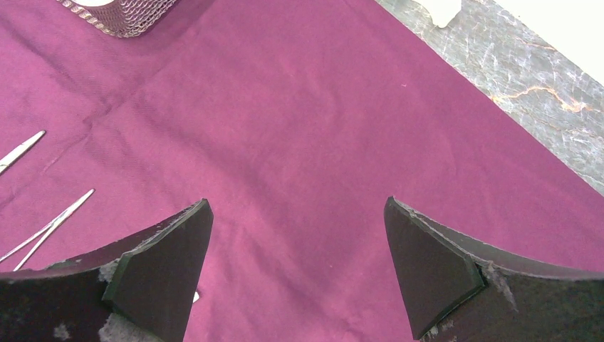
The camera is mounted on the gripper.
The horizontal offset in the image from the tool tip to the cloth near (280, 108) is 20mm to the left.
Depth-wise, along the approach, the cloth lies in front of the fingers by 176mm.
